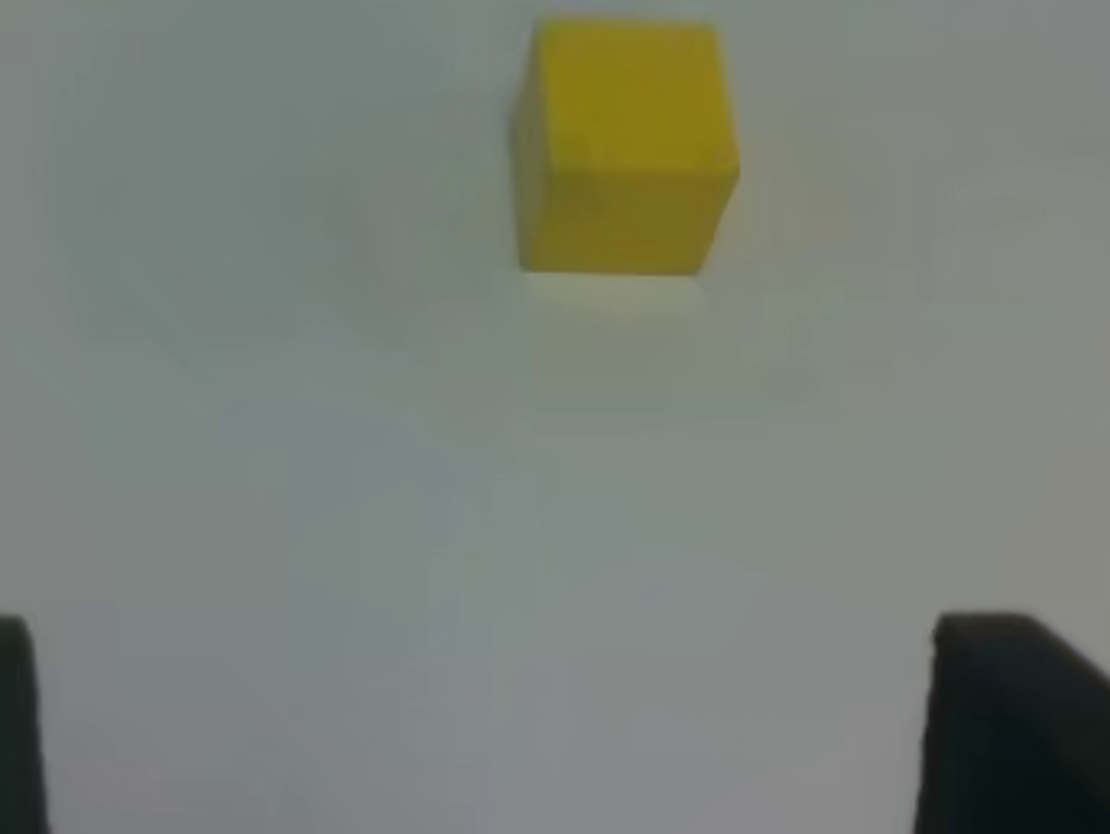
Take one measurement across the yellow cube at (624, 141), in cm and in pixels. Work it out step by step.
True size ≈ 5.2 cm
Opposite edges: (624, 21), (624, 270)
Apparent size = 270 - 21 = 249 px
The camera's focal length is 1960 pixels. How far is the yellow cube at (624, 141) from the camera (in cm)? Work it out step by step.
Depth = focal length · true size / apparent size = 1960 · 5.2 / 249 = 40.9 cm
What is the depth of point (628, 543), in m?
0.381
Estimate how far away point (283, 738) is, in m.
0.350
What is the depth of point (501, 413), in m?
0.394
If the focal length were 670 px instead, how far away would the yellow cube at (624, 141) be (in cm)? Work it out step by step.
Depth = focal length · true size / apparent size = 670 · 5.2 / 249 = 14.0 cm
